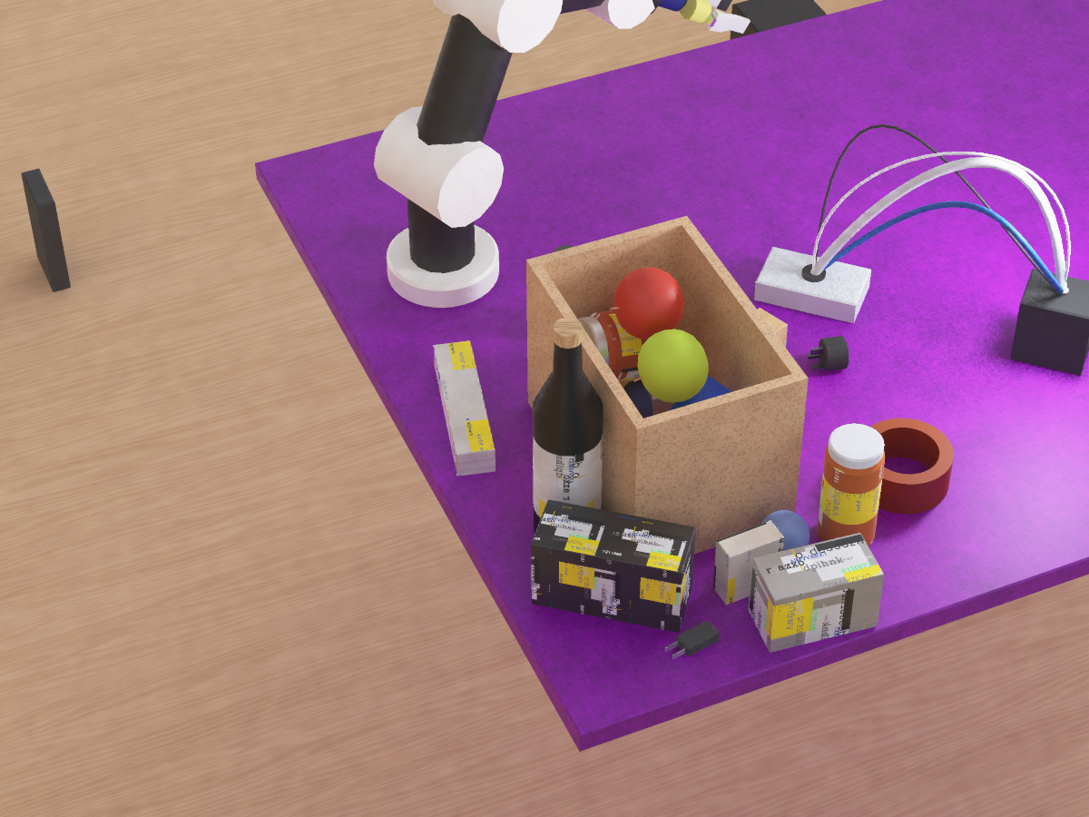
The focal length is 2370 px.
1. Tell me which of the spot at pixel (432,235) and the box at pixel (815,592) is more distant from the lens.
the spot at pixel (432,235)
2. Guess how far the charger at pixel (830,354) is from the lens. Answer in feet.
9.3 feet
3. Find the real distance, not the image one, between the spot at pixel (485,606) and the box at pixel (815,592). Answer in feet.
4.6 feet
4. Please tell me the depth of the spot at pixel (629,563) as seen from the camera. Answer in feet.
8.2 feet
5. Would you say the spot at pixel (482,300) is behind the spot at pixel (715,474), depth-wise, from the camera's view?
yes
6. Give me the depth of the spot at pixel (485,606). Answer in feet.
12.5 feet
